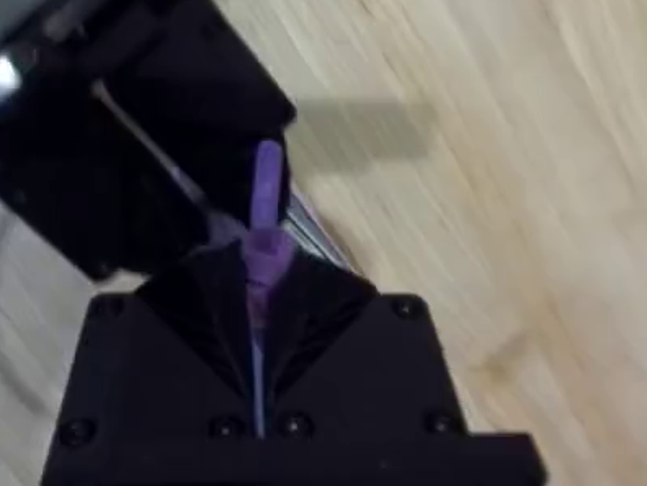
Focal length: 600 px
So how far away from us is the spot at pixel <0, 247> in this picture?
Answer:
about 280 millimeters
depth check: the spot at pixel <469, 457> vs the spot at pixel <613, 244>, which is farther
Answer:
the spot at pixel <613, 244>
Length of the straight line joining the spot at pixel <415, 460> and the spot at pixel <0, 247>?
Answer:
about 245 millimeters
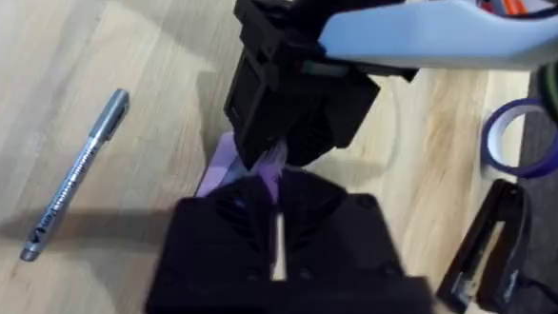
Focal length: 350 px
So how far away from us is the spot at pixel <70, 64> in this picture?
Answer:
about 273 millimeters
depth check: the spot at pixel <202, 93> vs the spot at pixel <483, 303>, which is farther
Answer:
the spot at pixel <483, 303>
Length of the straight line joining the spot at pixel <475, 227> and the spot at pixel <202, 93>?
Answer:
about 370 millimeters
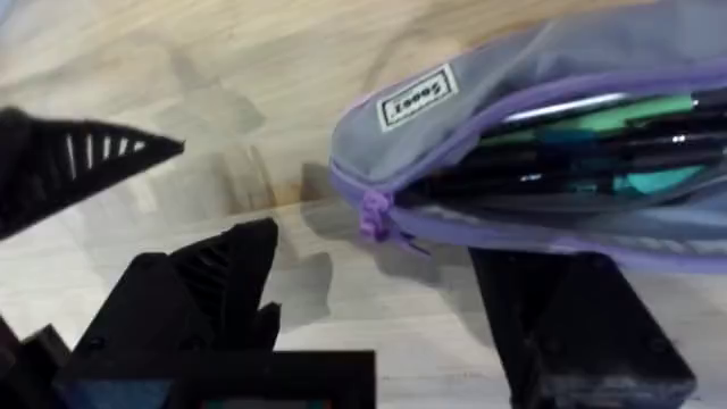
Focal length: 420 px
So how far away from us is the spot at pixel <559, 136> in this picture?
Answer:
about 188 millimeters
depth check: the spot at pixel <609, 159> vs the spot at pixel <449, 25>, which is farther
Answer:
the spot at pixel <449, 25>
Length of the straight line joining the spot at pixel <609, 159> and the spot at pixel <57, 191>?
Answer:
about 238 millimeters
